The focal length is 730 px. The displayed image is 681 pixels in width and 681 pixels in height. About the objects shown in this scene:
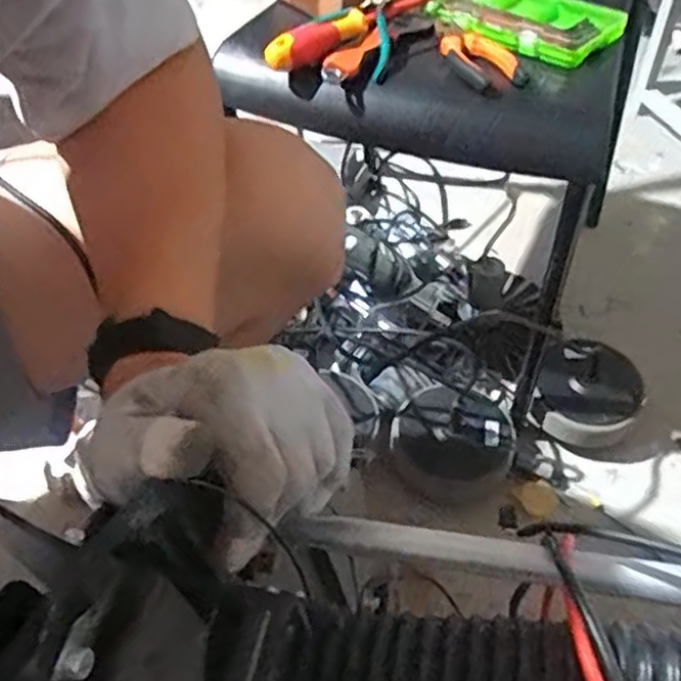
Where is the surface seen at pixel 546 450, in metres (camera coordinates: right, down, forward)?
(0.262, 0.140, 0.928)

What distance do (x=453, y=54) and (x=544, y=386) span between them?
1.410 ft

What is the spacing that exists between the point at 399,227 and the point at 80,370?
27.46 inches

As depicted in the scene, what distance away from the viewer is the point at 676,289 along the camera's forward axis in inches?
45.19

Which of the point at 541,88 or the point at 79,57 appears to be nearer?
the point at 79,57

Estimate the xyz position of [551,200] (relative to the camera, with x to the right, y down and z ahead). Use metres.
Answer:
(0.371, -0.245, 1.275)

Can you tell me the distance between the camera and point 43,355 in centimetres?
52.2

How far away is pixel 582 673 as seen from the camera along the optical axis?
0.932 ft

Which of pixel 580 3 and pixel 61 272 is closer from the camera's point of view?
pixel 61 272

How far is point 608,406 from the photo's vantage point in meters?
0.901

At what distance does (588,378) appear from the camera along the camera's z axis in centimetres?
92.4

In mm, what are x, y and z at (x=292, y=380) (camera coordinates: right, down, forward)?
(-20, 17, 318)

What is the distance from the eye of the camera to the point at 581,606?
0.296 m

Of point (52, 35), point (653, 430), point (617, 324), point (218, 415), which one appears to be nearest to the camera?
point (218, 415)

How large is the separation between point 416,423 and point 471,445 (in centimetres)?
7.0

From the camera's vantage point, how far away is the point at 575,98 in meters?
0.686

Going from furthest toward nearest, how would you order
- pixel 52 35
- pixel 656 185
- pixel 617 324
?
1. pixel 656 185
2. pixel 617 324
3. pixel 52 35

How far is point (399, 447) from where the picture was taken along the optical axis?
883 mm

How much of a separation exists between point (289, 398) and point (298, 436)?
1.7cm

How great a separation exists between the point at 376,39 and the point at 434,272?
47.8cm

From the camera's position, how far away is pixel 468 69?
69.3 cm

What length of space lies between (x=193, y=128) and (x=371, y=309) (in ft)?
1.605

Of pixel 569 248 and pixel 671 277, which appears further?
pixel 671 277
